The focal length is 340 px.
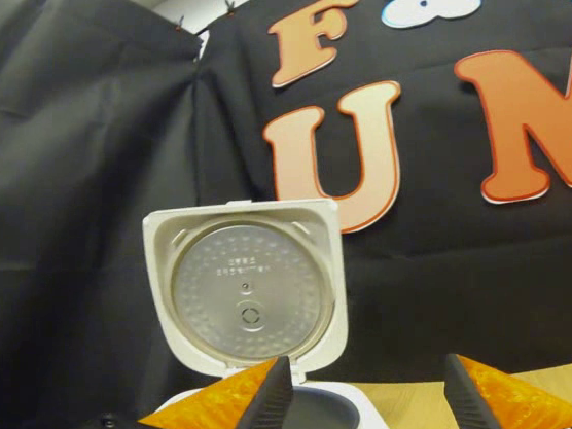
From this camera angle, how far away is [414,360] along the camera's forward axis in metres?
0.616

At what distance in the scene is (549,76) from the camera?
16.13 inches

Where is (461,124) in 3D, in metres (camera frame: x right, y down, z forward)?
(0.319, -0.195, 0.529)

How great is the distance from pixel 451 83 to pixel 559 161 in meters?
0.271

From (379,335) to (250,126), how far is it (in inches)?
27.85

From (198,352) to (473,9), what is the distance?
905mm

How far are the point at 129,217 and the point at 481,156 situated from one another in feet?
2.689

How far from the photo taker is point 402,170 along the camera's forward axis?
0.601 meters

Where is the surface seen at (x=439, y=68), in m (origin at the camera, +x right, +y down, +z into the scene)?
(0.295, -0.345, 0.555)

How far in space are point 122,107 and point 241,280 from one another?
29.82 inches

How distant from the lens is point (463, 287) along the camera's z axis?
0.541 metres

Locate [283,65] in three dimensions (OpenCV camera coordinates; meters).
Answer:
(-0.027, -0.466, 0.831)

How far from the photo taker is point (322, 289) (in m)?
0.404

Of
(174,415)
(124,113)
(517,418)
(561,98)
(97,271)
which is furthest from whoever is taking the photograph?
(124,113)

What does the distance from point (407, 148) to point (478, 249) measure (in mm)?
261

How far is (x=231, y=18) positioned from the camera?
1.106 meters

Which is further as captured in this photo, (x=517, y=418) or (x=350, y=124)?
(x=350, y=124)

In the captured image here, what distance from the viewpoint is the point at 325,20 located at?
30.29 inches

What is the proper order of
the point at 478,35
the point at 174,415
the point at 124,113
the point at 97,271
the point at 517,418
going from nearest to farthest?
1. the point at 517,418
2. the point at 174,415
3. the point at 478,35
4. the point at 97,271
5. the point at 124,113

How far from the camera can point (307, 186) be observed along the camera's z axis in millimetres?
735

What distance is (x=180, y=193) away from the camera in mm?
924

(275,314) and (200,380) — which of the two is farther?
(200,380)

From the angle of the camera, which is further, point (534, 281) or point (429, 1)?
point (429, 1)
